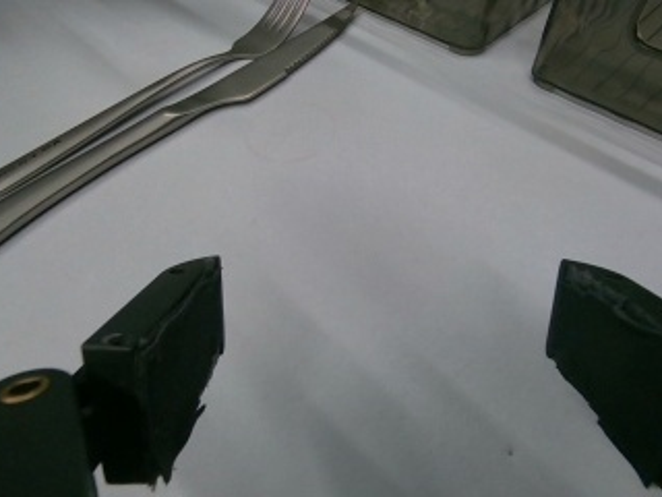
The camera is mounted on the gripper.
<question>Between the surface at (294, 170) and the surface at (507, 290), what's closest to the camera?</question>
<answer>The surface at (507, 290)</answer>
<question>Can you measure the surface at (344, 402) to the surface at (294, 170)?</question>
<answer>Approximately 9.3 centimeters</answer>
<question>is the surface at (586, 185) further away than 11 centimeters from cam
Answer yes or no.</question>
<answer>Yes</answer>
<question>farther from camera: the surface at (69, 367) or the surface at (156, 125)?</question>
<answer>The surface at (156, 125)</answer>
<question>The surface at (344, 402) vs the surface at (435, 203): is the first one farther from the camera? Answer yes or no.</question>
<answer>No</answer>
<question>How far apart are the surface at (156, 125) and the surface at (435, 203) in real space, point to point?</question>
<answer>Approximately 12.3 centimeters</answer>
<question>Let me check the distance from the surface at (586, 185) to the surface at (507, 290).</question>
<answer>Approximately 6.2 centimeters</answer>
